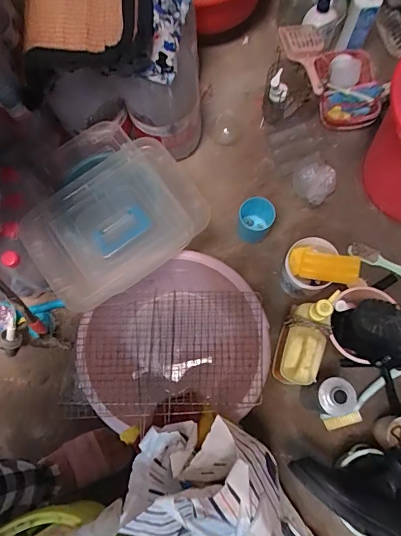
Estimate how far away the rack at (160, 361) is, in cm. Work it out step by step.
Edge pixels: (74, 361), (268, 361)
Real size ~ 36.6 cm
Size in the image = 268 - 74 = 194 px
Focal length ~ 410 px
Depth = focal length * real size / size in the image = 410 * 36.6 / 194 = 77.4 cm
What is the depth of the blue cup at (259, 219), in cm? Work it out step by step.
Edge pixels: (256, 196), (256, 243)
Real size ~ 11.0 cm
Size in the image = 243 - 196 = 47 px
Depth = focal length * real size / size in the image = 410 * 11.0 / 47 = 96.0 cm
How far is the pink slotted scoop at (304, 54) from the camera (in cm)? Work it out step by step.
Edge pixels: (315, 29), (315, 94)
Real size ~ 15.3 cm
Size in the image = 94 - 29 = 65 px
Depth = focal length * real size / size in the image = 410 * 15.3 / 65 = 96.5 cm
